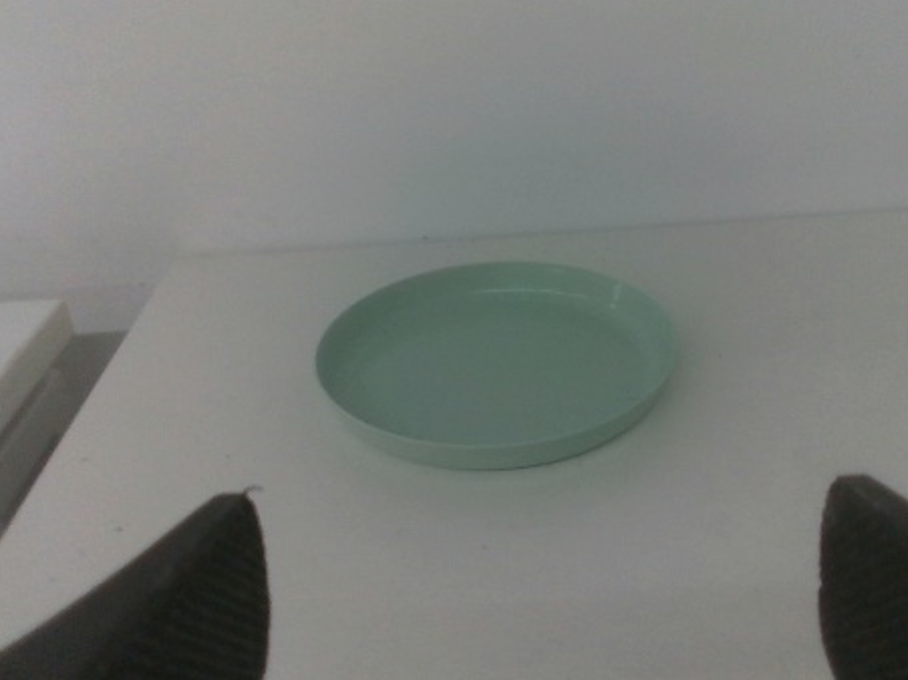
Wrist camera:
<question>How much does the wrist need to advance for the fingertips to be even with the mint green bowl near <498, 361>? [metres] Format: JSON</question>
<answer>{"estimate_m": 0.343}</answer>
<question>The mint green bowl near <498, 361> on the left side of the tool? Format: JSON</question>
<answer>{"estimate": true}</answer>
